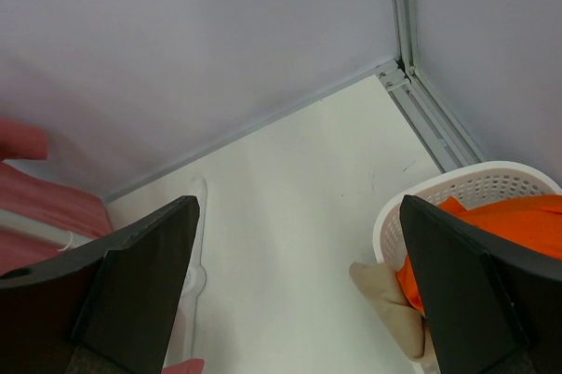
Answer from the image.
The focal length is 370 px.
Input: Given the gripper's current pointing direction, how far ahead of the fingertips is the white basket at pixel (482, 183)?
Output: About 207 mm.
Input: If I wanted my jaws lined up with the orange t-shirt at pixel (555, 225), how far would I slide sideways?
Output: Right: 260 mm.
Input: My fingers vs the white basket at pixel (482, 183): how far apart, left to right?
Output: Right: 251 mm.
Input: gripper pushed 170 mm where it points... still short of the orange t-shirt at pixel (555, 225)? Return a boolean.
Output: False
